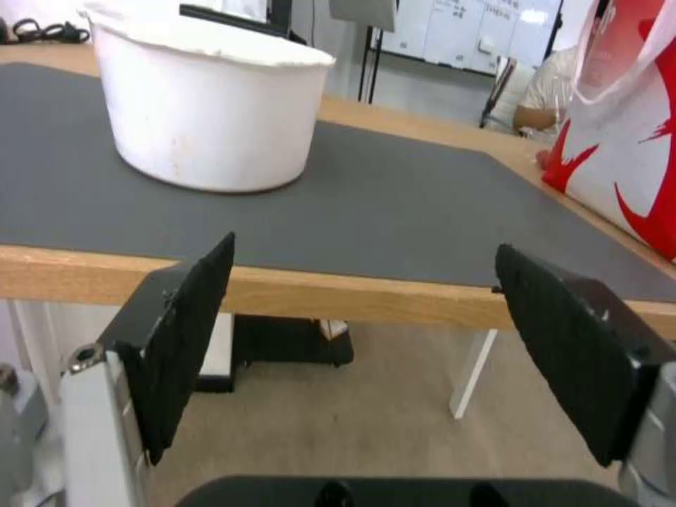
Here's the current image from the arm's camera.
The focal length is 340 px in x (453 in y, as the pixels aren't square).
Prompt: Camera distance of the point at (215, 404)?
[1] 69.3 cm [2] 194.6 cm [3] 116.2 cm
Response: 3

Prompt: Identify the one closer to the camera: the point at (338, 365) or the point at (293, 243).
[1] the point at (338, 365) [2] the point at (293, 243)
Response: 2

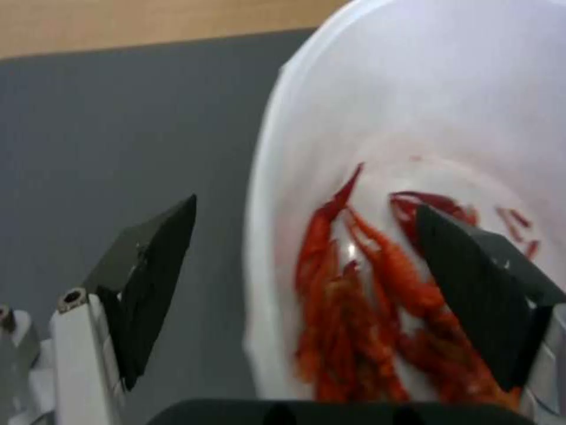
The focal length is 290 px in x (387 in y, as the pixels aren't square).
Prompt: Camera distance of the point at (508, 126)?
[1] 17.1 cm [2] 8.0 cm
Response: 1

Prompt: Identify the one closer to the camera: the point at (109, 228) or the point at (100, 95).
[1] the point at (109, 228) [2] the point at (100, 95)
Response: 1

